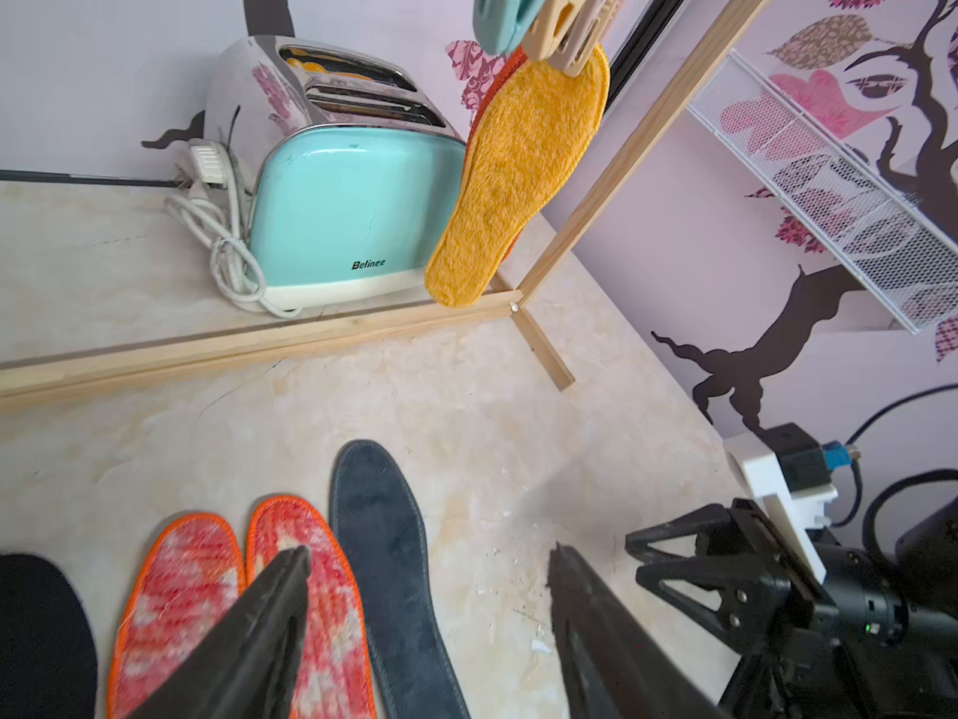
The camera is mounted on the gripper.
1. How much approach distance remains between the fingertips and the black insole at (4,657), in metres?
0.062
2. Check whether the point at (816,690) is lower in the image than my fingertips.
yes
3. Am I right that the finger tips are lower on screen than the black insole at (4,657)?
no
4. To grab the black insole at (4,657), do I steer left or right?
left
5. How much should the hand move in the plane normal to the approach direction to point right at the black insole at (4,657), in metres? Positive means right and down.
(-0.229, 0.155)
